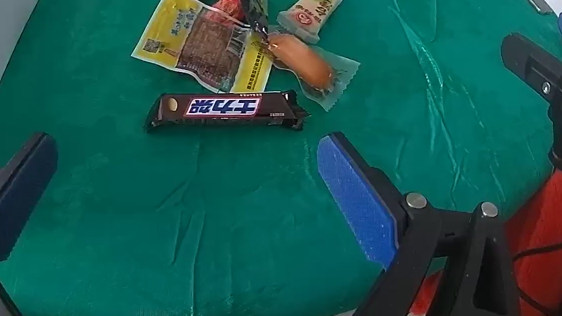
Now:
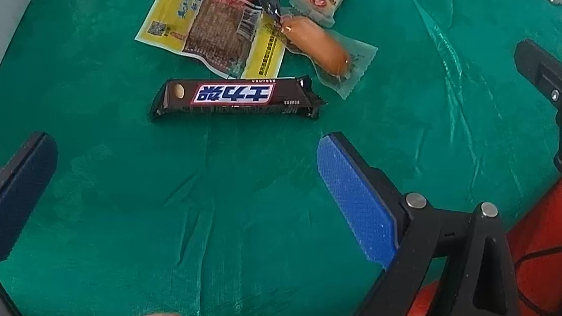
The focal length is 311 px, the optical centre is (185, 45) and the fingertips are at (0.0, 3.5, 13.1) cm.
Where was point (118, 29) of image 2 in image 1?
[114, 46]
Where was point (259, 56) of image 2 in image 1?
[247, 72]
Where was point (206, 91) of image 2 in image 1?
[198, 104]
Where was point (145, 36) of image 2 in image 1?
[141, 53]
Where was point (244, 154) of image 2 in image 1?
[232, 162]
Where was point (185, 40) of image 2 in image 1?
[178, 57]
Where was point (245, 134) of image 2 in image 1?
[234, 144]
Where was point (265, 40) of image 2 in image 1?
[253, 57]
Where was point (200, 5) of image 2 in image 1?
[192, 24]
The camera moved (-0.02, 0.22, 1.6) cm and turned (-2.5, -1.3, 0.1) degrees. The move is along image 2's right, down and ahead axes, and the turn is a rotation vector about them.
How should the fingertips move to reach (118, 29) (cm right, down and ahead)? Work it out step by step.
Same point in image 1: (114, 46)
Lens distortion: small
With the camera's turn undone = (114, 46) rotated by (2.5, 1.3, -0.1) degrees = (121, 33)
Parallax in y = 33 − 29 = 4 px, too small to triangulate
Estimated depth ≈ 27.0 cm
Right of the camera = (x − centre x) × depth / focal length = (118 − 185) × 27.0 / 311 = -5.8 cm
Down from the camera = (y − centre y) × depth / focal length = (29 − 45) × 27.0 / 311 = -1.4 cm
From the fingertips = (right, down, depth) − fingertips = (-5.8, -1.4, 27.0) − (0.0, 3.5, 13.1) = (-5.8, -4.9, 13.9) cm
Would the fingertips close on that exact spot? no
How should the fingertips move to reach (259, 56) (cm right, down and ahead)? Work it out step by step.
Same point in image 1: (247, 72)
Lens distortion: small
With the camera's turn undone = (247, 72) rotated by (2.5, 1.3, -0.1) degrees = (254, 58)
Parallax in x = 254 − 259 = -5 px, too small to triangulate
Estimated depth ≈ 22.3 cm
Right of the camera = (x − centre x) × depth / focal length = (259 − 185) × 22.3 / 311 = 5.3 cm
Down from the camera = (y − centre y) × depth / focal length = (56 − 45) × 22.3 / 311 = 0.8 cm
From the fingertips = (right, down, depth) − fingertips = (5.3, 0.8, 22.3) − (0.0, 3.5, 13.1) = (5.3, -2.7, 9.2) cm
Would the fingertips close on that exact spot? no
